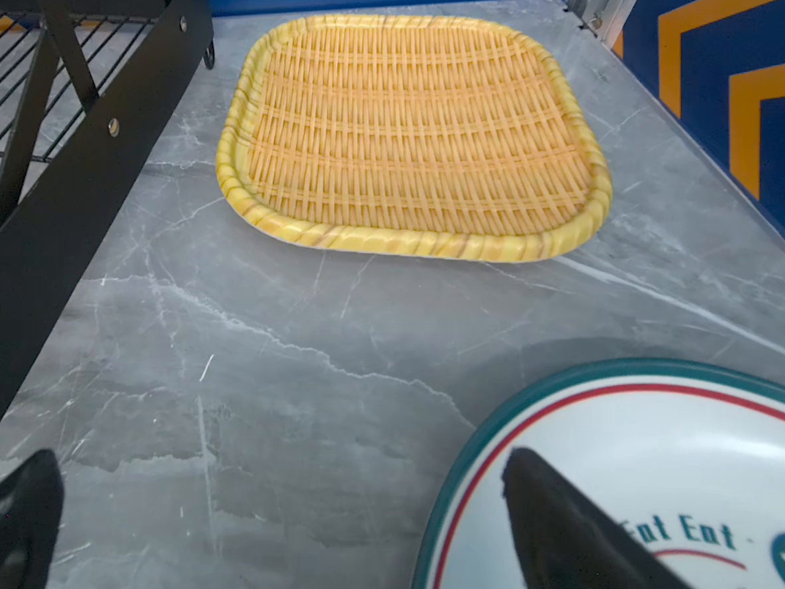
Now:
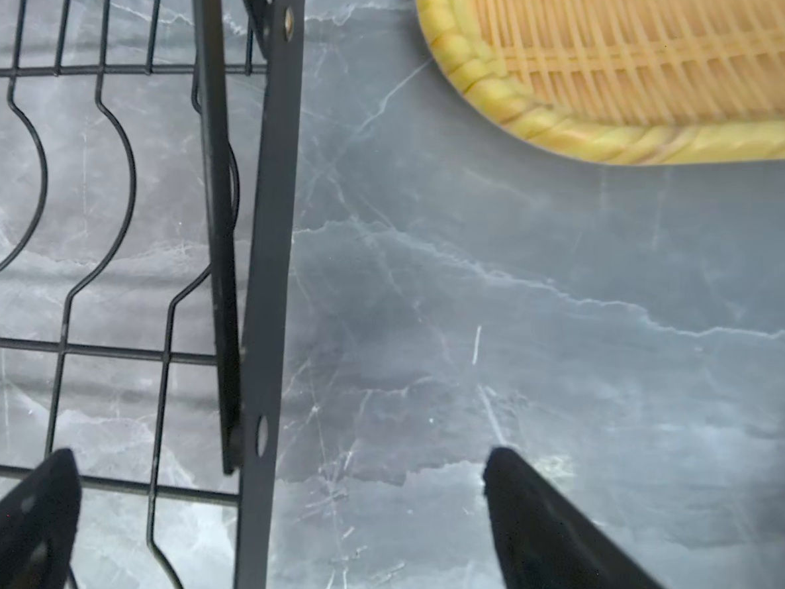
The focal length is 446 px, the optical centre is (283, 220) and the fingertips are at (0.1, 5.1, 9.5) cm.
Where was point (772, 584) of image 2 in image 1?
[385, 585]
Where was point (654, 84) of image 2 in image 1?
[341, 211]
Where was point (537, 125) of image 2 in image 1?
[257, 215]
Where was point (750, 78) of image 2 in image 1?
[393, 215]
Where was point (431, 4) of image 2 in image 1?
[220, 151]
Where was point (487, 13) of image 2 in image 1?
[257, 165]
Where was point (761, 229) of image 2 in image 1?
[410, 313]
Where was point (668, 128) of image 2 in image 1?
[328, 225]
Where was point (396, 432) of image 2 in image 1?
[124, 427]
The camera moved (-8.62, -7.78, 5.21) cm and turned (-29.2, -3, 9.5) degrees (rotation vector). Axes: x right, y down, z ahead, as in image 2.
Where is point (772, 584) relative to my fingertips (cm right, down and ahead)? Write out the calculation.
Same point in image 1: (385, 585)
Lens distortion: small
With the camera's turn undone = (385, 585) rotated by (29.2, 3, -9.5) degrees = (417, 285)
Shift in x = 417 - 772 = -355 px
Pixels from centre = 417 - 283 = 134 px
Depth = (focal length * move right - pixels from centre * move ahead) / shift = (446 * (-8.62) - 134 * 5.21) / (-355) = (-3844.52 - 698.14) / (-355) = -4542.66 / (-355) = 12.8 cm
Right of the camera ~ 14.0 cm
Down from the camera ~ 9.7 cm
Offset = (right, down, depth) - fingertips = (14.0, 9.7, 12.8) - (0.1, 5.1, 9.5) = (13.9, 4.6, 3.3) cm
Between the fingers? no
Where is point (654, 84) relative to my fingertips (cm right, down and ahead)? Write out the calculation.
Same point in image 1: (341, 211)
Lens distortion: small
With the camera's turn undone = (341, 211) rotated by (29.2, 3, -9.5) degrees = (353, -56)
Shift in x = 353 - 654 = -301 px
Pixels from centre = 353 - 283 = 70 px
Depth = (focal length * move right - pixels from centre * move ahead) / shift = (446 * (-8.62) - 70 * 5.21) / (-301) = (-3844.52 - 364.7) / (-301) = -4209.22 / (-301) = 14.0 cm
Right of the camera ~ 11.7 cm
Down from the camera ~ -4.0 cm
Offset = (right, down, depth) - fingertips = (11.7, -4.0, 14.0) - (0.1, 5.1, 9.5) = (11.6, -9.1, 4.5) cm
Between the fingers? no
